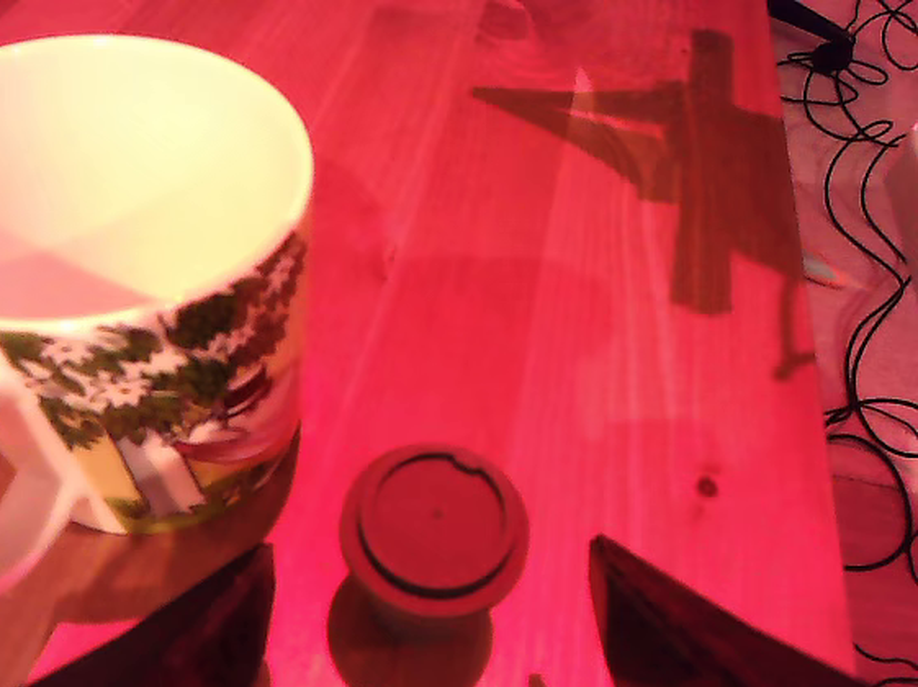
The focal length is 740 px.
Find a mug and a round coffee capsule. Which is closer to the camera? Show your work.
Mug: pixel (94, 197), depth ≈ 17.5 cm
Round coffee capsule: pixel (436, 524), depth ≈ 13.9 cm
Compare the depths: 13.9 < 17.5
Closer to the camera: round coffee capsule
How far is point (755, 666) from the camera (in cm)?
8.5
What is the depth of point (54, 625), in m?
0.16
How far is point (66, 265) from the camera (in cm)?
18.4
